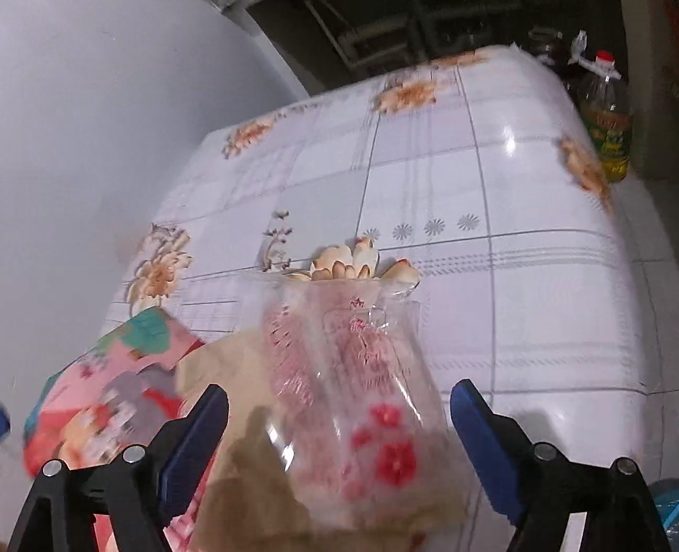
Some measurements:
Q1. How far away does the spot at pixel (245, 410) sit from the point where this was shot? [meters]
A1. It's 0.13 m away.

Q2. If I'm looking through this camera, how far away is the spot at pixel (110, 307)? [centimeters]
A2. That's 39 cm.

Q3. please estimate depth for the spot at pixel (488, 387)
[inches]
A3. The depth is 6 in.

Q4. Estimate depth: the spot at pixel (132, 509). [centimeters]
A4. 4 cm, roughly.

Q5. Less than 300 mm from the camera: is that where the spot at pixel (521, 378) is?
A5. yes

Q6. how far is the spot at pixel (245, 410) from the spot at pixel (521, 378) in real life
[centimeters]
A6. They're about 13 cm apart.

